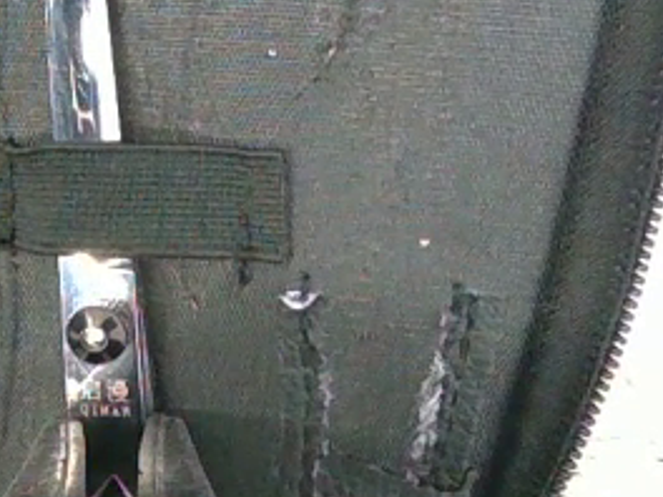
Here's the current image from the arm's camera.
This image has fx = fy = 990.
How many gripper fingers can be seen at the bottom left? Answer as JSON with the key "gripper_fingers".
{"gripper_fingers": 2}
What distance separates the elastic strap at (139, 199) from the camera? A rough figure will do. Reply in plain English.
From the lens, the elastic strap at (139, 199) is about 134 mm away.
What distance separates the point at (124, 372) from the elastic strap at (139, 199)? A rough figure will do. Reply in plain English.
Measured point to point, the point at (124, 372) and the elastic strap at (139, 199) are 25 mm apart.
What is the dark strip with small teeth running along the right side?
It is a zipper.
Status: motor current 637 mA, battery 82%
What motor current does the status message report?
637 mA
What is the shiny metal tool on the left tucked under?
a dark fabric strap
